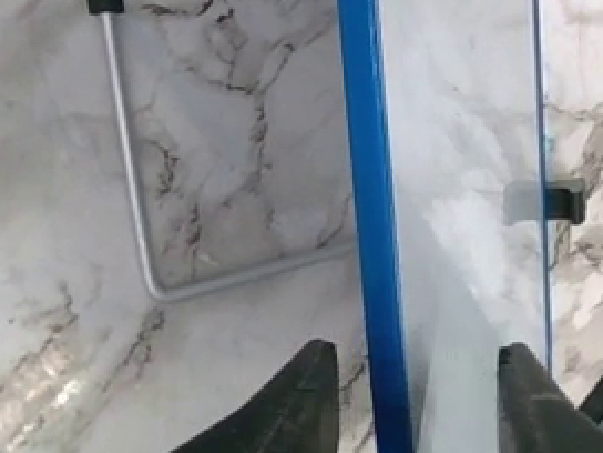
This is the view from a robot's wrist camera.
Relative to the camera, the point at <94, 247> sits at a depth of 28.4 cm.
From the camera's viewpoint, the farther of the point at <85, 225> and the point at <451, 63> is the point at <85, 225>.
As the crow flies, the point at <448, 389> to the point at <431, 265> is 2.8 cm.
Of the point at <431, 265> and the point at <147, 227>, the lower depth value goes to the point at <431, 265>.
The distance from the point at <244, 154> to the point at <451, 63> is 13.2 cm.
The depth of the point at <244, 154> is 29.9 cm.
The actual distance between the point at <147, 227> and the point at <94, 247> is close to 1.7 cm.
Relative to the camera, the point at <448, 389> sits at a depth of 16.8 cm.
